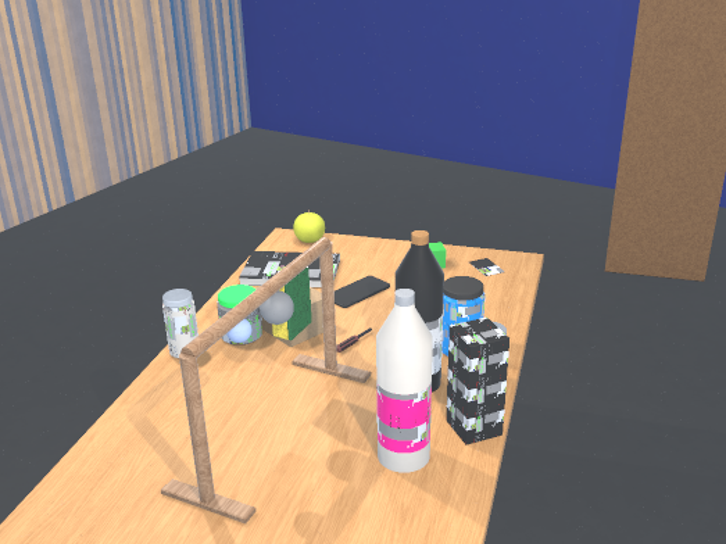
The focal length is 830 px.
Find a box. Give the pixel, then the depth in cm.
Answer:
[476,379], 136.6 cm

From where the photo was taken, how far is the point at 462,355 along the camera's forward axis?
1.365 meters

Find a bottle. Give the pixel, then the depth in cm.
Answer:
(404, 386), 128.4 cm

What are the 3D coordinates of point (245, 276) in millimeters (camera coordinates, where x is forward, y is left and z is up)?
(1969, 279, -12)

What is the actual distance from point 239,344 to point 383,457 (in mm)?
488

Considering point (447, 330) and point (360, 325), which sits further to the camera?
point (360, 325)

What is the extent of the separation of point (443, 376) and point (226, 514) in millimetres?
528

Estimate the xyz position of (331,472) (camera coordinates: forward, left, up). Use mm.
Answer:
(1363, 52, -331)

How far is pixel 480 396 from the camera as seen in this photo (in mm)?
1385

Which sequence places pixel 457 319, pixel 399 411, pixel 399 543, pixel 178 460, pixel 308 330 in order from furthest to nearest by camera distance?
pixel 308 330 > pixel 457 319 > pixel 178 460 > pixel 399 411 > pixel 399 543

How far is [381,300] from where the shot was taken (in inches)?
74.51

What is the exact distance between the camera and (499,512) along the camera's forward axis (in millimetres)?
2271

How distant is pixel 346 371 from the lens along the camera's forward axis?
5.288 feet

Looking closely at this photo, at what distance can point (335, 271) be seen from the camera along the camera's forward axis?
201.4 cm

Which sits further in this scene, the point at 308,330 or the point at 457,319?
the point at 308,330

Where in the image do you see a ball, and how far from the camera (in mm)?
[278,308], 1360 mm

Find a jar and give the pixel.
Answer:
(179, 319)

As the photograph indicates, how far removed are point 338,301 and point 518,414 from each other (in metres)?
1.050

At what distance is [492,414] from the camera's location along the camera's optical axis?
1412 millimetres

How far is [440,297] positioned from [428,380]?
0.740 ft

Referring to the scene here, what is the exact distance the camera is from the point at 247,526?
1.255 meters
